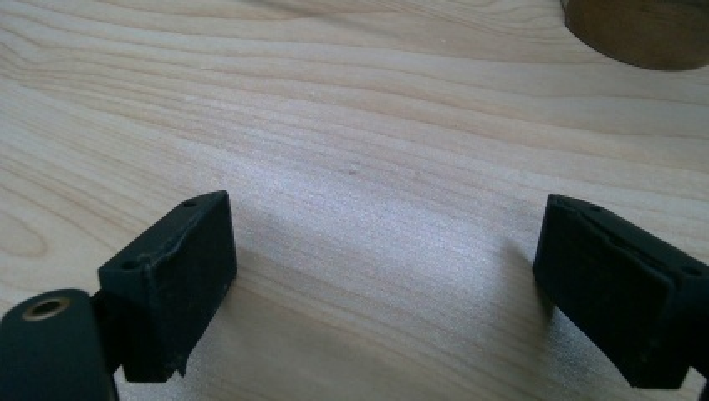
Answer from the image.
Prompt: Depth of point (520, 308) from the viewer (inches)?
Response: 3.7

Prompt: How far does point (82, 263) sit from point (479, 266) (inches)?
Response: 4.3

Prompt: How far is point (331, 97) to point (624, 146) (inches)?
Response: 3.9

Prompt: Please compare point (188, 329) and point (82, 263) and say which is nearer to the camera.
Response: point (188, 329)

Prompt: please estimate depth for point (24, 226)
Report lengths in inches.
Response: 4.2

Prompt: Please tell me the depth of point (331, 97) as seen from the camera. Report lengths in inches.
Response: 5.0

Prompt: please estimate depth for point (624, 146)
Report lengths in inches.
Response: 4.6

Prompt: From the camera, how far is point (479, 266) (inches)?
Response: 3.9

